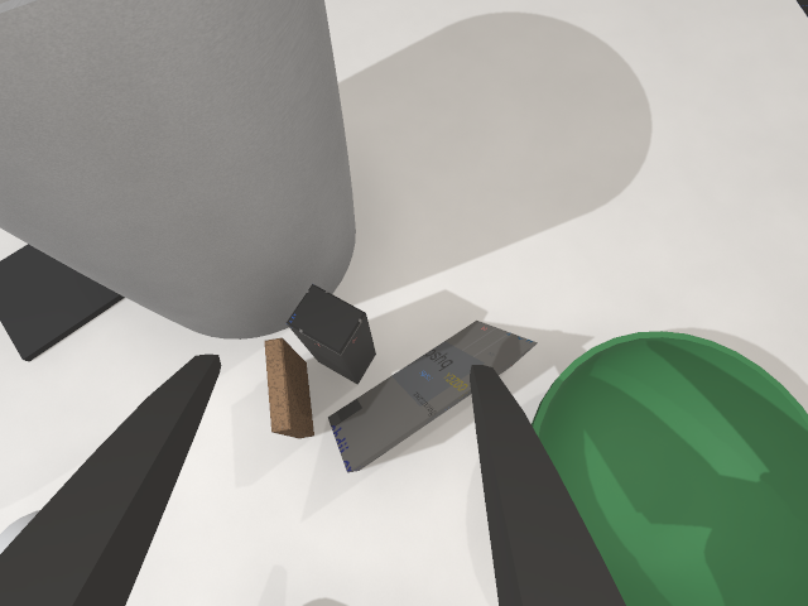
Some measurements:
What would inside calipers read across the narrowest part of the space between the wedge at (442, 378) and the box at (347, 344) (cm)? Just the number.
0.6
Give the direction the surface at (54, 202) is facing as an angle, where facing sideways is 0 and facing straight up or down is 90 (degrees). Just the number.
0
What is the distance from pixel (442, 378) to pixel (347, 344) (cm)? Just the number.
5.8
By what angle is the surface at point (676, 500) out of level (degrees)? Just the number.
0
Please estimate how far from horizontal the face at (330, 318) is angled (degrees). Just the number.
0
